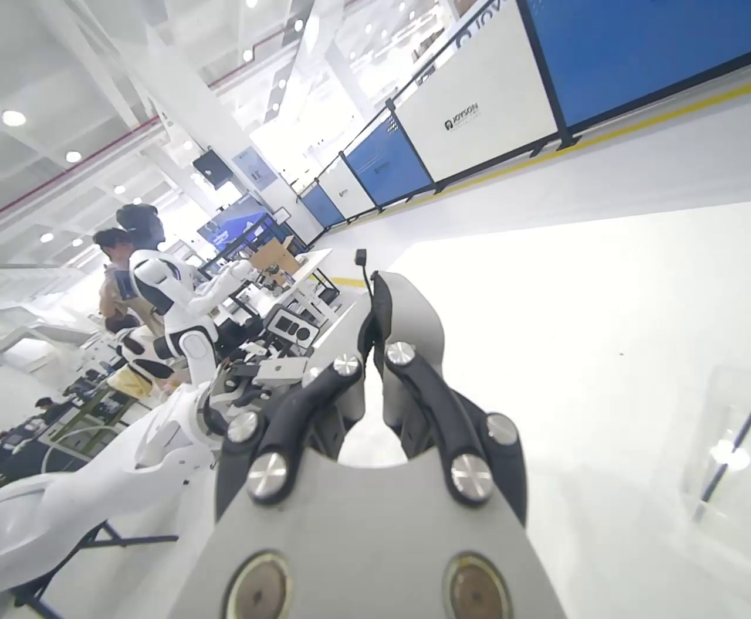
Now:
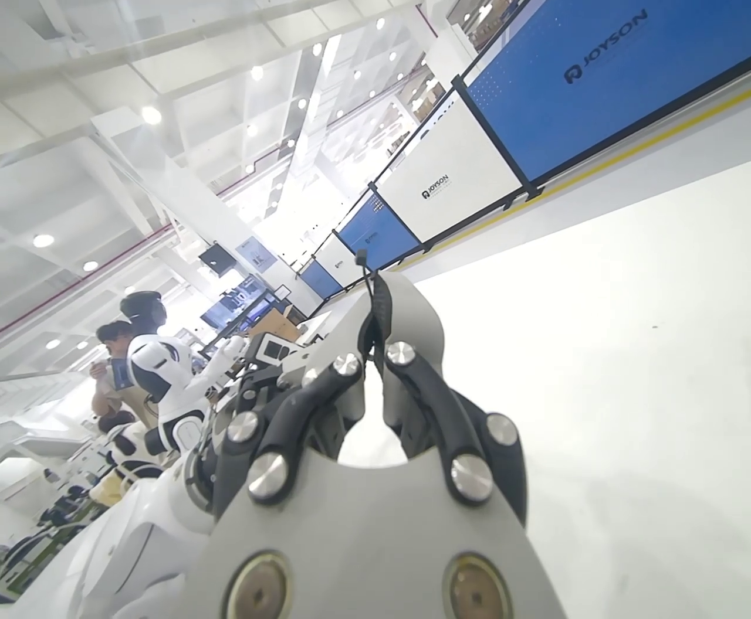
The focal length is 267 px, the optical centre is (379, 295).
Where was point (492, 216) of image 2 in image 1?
[516, 161]
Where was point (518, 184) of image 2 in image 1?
[554, 128]
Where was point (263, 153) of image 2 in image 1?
[265, 36]
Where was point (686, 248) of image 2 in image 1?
[679, 288]
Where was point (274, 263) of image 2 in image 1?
[274, 181]
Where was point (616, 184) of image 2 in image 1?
[658, 148]
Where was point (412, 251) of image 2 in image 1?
[423, 190]
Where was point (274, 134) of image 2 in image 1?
[279, 9]
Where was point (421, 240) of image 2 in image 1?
[434, 179]
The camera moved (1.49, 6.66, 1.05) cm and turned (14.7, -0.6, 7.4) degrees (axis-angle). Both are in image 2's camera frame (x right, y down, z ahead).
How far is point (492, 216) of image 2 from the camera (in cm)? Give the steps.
Same point in image 1: (516, 161)
Lens distortion: small
Without the rotation = (516, 161) rotated by (-14.7, 0.6, -7.4) degrees = (494, 223)
Parallax in y = 223 − 216 = 7 px, too small to triangulate
Depth ≈ 246.5 cm
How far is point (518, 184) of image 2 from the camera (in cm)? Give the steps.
Same point in image 1: (554, 128)
Lens distortion: small
Without the rotation = (554, 128) rotated by (-14.7, 0.6, -7.4) degrees = (520, 193)
Parallax in y = 193 − 184 = 9 px, too small to triangulate
Depth ≈ 220.8 cm
